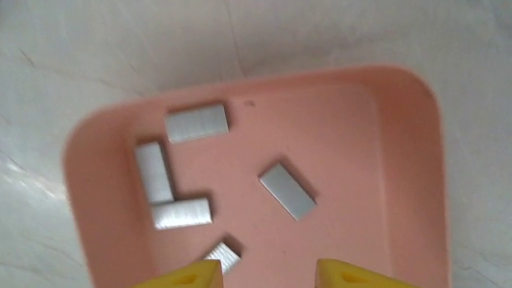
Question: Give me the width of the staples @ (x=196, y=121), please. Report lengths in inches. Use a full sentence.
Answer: Measured across, the staples @ (x=196, y=121) comes to 0.5 inches.

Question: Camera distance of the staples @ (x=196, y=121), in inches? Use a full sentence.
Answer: Relative to the camera, the staples @ (x=196, y=121) sits at a depth of 6.2 inches.

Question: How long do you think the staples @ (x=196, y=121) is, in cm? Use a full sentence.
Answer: At its longest, the staples @ (x=196, y=121) measures roughly 2.6 centimetres.

